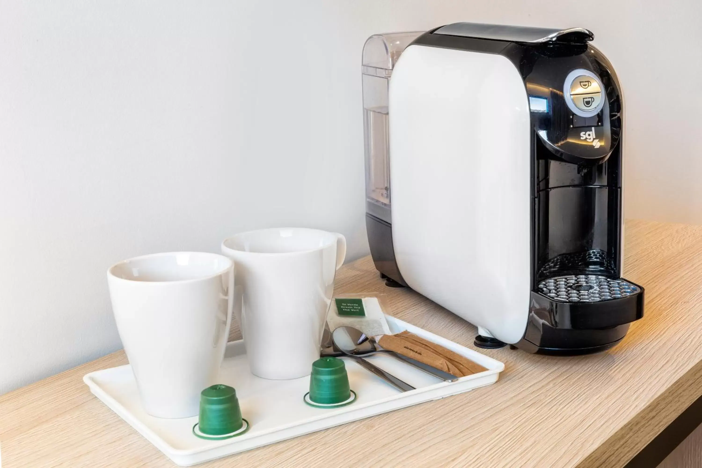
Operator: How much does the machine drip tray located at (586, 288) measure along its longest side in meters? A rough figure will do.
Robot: I'd put the machine drip tray located at (586, 288) at 0.08 m.
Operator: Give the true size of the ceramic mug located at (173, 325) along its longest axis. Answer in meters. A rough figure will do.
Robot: 0.11 m, roughly.
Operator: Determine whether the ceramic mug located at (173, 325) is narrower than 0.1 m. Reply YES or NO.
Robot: YES
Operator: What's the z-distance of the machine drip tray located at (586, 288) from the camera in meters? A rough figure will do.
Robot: Estimated at 0.83 m.
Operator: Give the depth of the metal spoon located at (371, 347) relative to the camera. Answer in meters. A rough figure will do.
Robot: The metal spoon located at (371, 347) sits about 0.85 m away.
